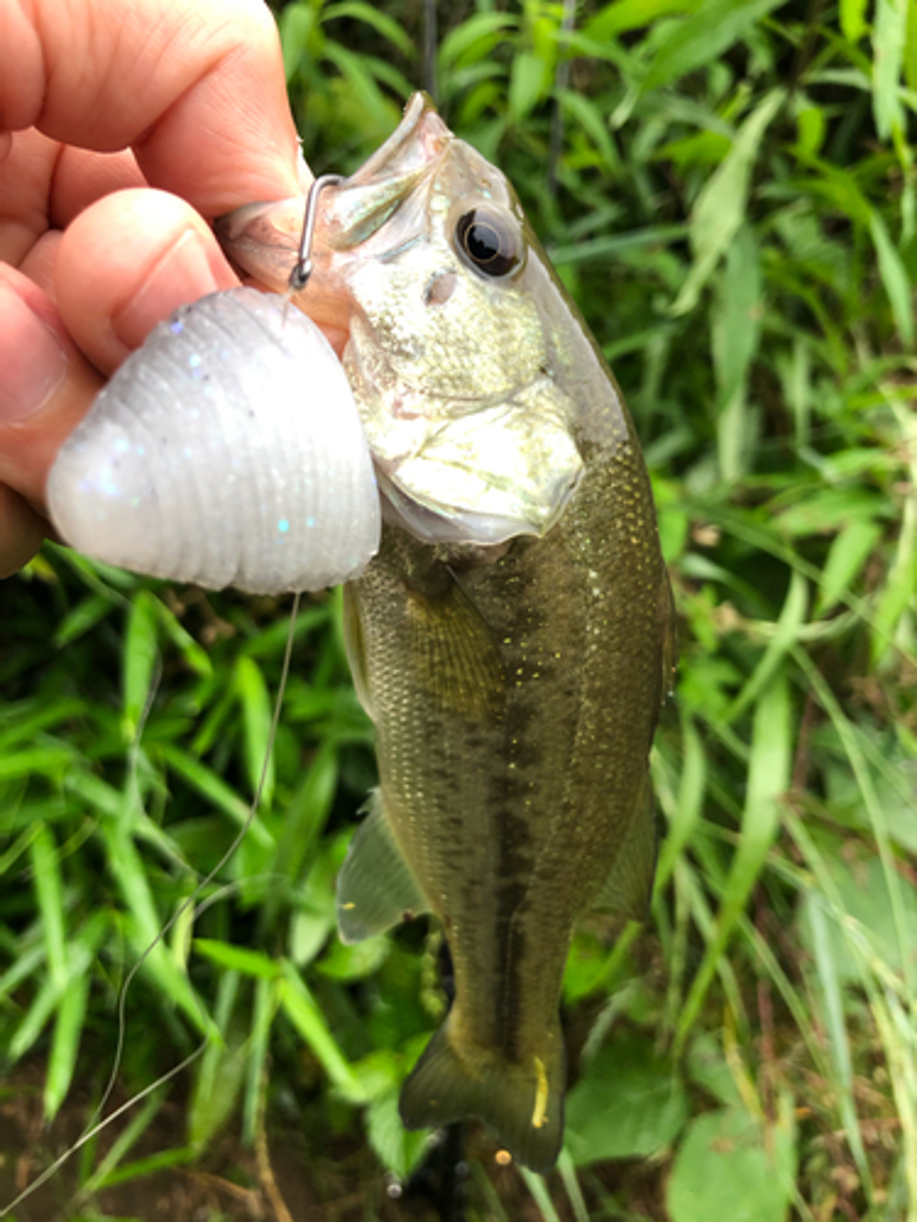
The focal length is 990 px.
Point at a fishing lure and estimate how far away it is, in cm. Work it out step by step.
Location: (223, 450)
Opposite edges: (81, 548), (341, 372)
Apparent size = sqrt((341 - 81)^2 + (548 - 372)^2) = 314 px
Physical size ≈ 3.3 cm
Depth = focal length * physical size / apparent size = 990 * 3.3 / 314 = 10.4 cm
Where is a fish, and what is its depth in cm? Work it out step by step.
Location: (490, 607)
Opposite edges: (431, 101), (541, 1171)
Apparent size = sqrt((541 - 431)^2 + (1171 - 101)^2) = 1076 px
Physical size ≈ 16.4 cm
Depth = focal length * physical size / apparent size = 990 * 16.4 / 1076 = 15.1 cm
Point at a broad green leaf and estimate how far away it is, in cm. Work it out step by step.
Location: (749, 837)
Opposite edges: (681, 1047), (783, 670)
Apparent size = sqrt((783 - 681)^2 + (1047 - 670)^2) = 391 px
Physical size ≈ 9.9 cm
Depth = focal length * physical size / apparent size = 990 * 9.9 / 391 = 25.1 cm
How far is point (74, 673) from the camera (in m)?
0.27
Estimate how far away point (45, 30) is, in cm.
13.7
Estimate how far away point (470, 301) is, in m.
0.14
